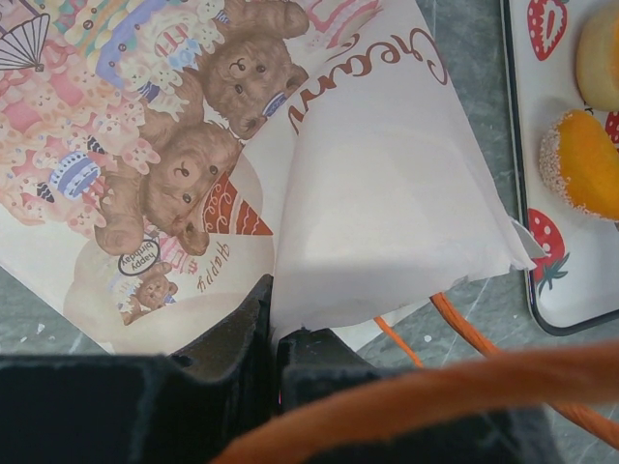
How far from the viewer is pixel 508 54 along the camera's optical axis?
371 mm

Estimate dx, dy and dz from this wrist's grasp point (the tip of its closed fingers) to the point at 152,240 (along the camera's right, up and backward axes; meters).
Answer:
(-0.096, 0.013, -0.130)

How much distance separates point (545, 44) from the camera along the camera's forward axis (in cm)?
38.8

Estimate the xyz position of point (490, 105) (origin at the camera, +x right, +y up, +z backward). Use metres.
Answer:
(0.163, 0.114, -0.379)

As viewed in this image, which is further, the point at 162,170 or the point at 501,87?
the point at 501,87

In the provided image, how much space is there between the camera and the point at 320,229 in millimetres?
136

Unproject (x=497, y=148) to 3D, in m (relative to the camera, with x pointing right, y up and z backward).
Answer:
(0.171, 0.076, -0.385)

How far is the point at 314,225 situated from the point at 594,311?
1.364 ft

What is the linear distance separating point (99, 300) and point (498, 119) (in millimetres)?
363

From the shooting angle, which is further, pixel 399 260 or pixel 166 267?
pixel 166 267

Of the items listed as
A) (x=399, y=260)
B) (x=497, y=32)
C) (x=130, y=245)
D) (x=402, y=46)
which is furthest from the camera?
(x=497, y=32)

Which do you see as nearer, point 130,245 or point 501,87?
point 130,245

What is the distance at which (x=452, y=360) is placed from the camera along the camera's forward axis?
0.388 m

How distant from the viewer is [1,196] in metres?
0.264

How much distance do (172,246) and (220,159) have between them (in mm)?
68

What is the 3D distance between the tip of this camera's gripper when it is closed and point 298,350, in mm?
67

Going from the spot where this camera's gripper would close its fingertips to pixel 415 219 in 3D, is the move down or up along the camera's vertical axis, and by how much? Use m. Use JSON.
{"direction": "up", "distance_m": 0.022}

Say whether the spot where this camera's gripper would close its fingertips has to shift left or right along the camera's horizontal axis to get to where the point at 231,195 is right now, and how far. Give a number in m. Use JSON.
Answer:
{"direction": "left", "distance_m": 0.042}

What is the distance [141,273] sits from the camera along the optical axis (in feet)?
0.913

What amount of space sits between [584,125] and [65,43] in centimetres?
39.9

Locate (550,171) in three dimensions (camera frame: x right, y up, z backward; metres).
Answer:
(0.211, 0.053, -0.369)

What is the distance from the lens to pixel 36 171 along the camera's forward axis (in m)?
0.266

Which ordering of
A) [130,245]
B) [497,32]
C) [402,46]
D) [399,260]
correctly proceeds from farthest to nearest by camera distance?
[497,32] → [130,245] → [402,46] → [399,260]

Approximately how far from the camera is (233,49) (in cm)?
29.5

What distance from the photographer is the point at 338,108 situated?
0.150 m

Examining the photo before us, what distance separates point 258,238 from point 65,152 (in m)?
0.140

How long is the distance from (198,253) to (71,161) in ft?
0.339
